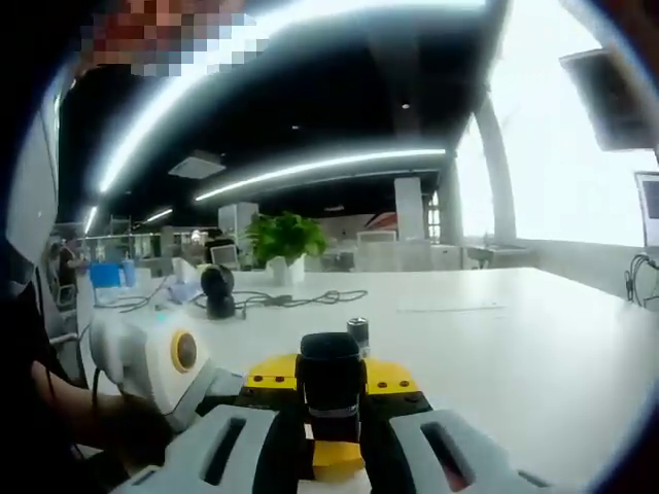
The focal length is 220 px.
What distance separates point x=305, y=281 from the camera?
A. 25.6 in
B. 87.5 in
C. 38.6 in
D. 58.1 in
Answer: C.
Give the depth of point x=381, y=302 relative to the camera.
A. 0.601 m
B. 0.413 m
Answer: A.
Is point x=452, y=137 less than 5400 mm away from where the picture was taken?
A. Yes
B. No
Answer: A.
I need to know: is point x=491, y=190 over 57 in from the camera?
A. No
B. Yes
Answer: B.
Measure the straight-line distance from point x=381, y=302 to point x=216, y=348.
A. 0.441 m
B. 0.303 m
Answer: A.
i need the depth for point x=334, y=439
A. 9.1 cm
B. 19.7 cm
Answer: A.
